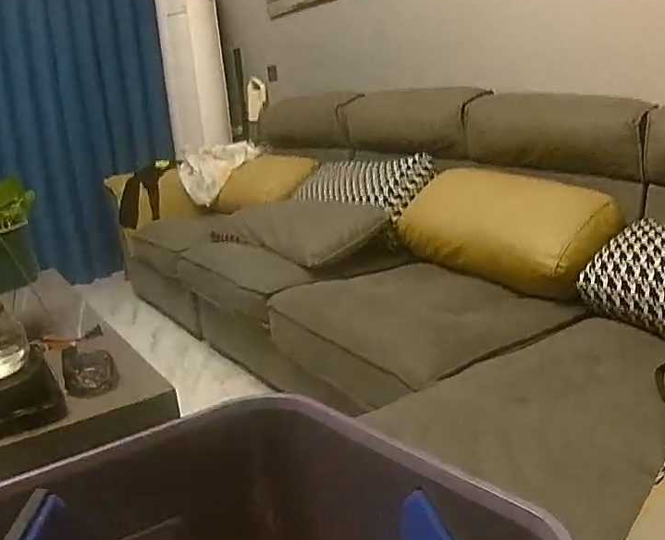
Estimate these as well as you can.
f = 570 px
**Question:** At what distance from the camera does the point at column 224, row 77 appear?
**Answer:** The depth is 321.2 centimetres.

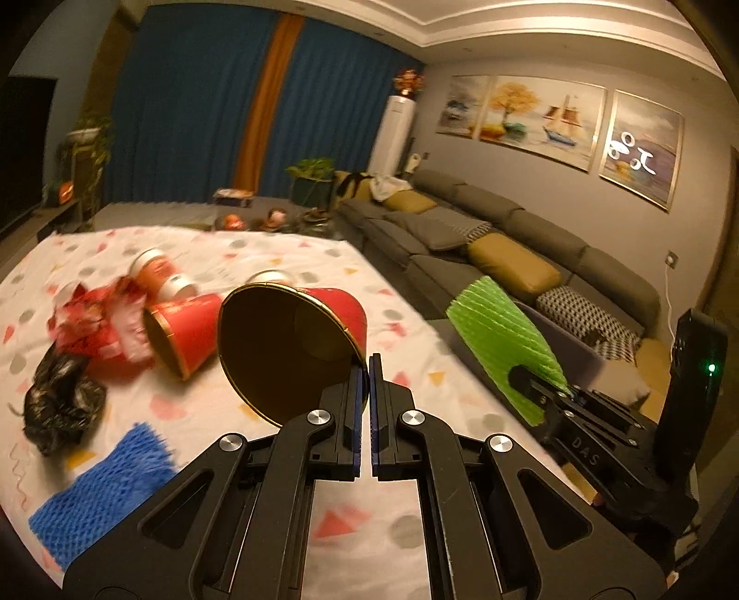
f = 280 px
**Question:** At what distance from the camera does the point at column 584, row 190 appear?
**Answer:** The depth is 149.7 centimetres.

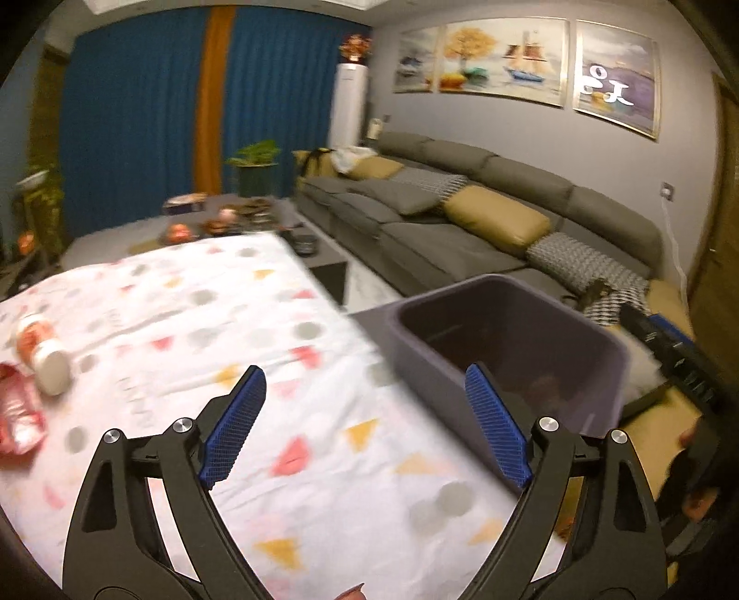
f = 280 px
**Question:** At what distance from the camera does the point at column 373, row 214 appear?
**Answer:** The depth is 163.9 centimetres.

